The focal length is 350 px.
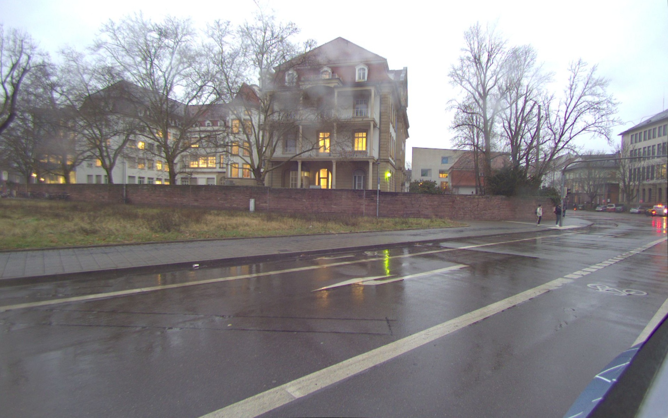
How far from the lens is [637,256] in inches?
442

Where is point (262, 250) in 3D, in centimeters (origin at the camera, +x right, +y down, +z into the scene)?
(-192, 126, 988)

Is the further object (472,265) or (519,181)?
(519,181)

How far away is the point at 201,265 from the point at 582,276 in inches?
342

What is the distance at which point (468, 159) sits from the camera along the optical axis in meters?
61.4

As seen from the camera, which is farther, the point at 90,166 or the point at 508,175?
the point at 90,166

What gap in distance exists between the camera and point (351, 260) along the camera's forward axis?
931 cm

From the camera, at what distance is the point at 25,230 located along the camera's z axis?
9912 mm

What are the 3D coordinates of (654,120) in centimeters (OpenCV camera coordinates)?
(7169, -1788, 7612)

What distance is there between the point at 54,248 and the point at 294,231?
7604 mm

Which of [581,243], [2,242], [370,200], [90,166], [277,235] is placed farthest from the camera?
[90,166]

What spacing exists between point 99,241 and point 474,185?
67.0 m

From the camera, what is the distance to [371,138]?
40.2 meters

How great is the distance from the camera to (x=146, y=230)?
1179 cm

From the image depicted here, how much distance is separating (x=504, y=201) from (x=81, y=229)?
32.5 meters

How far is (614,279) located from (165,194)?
3814 cm

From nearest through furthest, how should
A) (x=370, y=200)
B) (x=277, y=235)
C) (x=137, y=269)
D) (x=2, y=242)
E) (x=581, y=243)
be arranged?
1. (x=137, y=269)
2. (x=2, y=242)
3. (x=277, y=235)
4. (x=581, y=243)
5. (x=370, y=200)

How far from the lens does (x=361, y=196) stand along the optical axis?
1209 inches

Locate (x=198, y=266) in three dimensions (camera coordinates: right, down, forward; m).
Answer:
(-3.11, 1.41, 8.23)

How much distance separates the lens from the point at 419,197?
30515 millimetres

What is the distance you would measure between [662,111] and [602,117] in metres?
71.4

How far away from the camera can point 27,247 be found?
862 centimetres

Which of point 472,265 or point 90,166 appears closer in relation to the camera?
point 472,265
